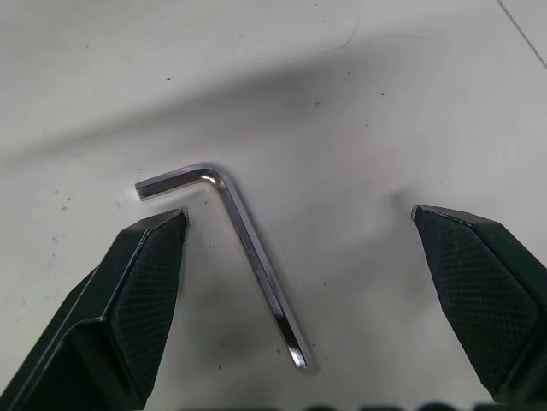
| distance between the loose hex key at (249, 248) and the surface at (160, 96) | 6 centimetres |
| depth reading for the loose hex key at (249, 248) | 11 centimetres |
| the surface at (494, 360) or the surface at (160, 96) farther away | The surface at (160, 96) |
